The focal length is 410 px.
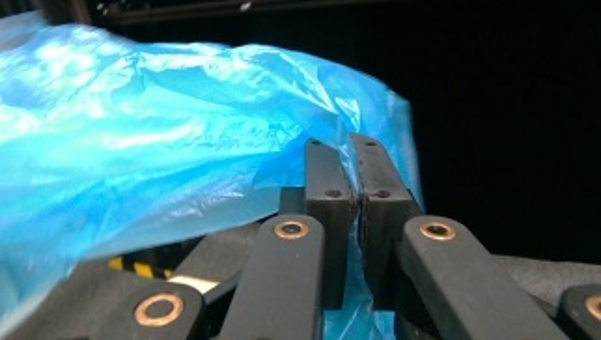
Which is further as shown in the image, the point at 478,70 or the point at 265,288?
the point at 478,70

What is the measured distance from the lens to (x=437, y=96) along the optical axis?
1101 mm

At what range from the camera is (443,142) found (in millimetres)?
1170

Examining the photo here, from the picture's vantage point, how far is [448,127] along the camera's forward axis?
1138mm

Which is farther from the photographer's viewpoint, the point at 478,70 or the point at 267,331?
the point at 478,70

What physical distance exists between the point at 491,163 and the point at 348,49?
1.717ft

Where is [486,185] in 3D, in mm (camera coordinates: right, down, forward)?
(550, 46, 1195)

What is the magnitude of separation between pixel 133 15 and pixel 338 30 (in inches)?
28.74

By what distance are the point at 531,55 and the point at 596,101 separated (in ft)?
0.647

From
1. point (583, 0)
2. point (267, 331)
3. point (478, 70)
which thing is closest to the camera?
point (267, 331)

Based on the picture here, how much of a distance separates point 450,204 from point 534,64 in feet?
1.597

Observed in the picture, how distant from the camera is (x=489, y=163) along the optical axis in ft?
3.780

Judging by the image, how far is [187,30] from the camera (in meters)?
1.303

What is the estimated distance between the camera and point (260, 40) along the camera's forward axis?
121.2cm

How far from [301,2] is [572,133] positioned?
79.3cm

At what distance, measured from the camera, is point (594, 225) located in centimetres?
115.7

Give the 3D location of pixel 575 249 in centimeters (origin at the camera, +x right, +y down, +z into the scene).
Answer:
(83.6, 24.0, 122.7)

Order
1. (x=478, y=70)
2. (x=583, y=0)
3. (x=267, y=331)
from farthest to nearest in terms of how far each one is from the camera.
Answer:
(x=478, y=70) → (x=583, y=0) → (x=267, y=331)

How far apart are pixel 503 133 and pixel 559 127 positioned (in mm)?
132

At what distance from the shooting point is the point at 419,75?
108.8 cm

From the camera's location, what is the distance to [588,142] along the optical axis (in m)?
1.026

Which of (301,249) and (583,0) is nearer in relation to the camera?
(301,249)

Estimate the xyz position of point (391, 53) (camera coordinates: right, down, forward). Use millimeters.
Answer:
(246, -317, 1079)
